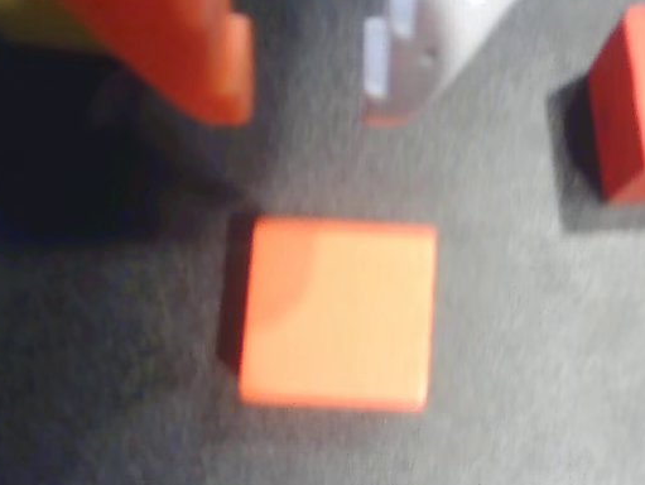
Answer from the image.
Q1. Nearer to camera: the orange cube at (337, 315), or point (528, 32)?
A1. the orange cube at (337, 315)

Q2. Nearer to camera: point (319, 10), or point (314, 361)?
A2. point (314, 361)

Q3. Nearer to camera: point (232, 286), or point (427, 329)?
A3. point (427, 329)

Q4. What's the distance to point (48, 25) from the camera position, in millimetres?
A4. roughly 168 millimetres

